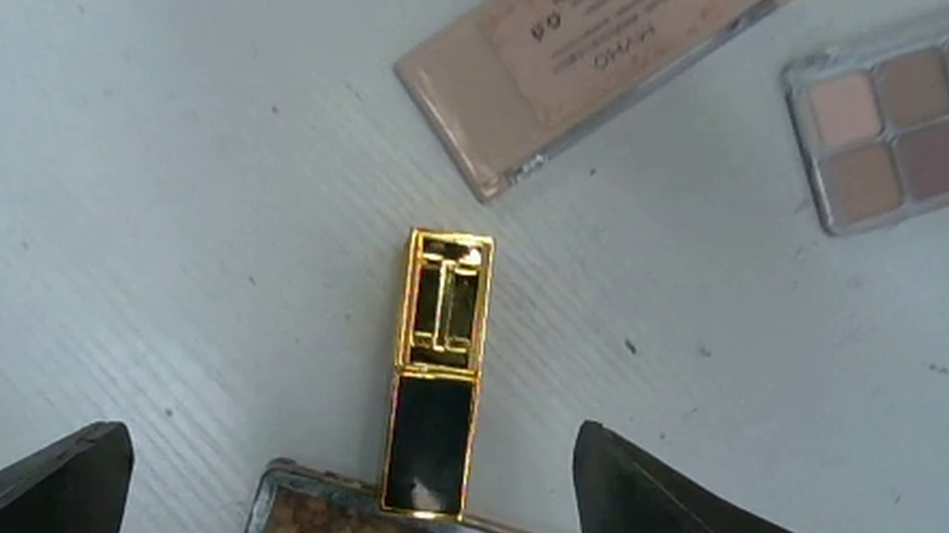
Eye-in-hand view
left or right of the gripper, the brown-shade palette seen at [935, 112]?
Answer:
Right
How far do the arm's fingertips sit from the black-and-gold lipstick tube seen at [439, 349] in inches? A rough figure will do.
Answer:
3in
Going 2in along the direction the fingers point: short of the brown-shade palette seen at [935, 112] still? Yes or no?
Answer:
Yes
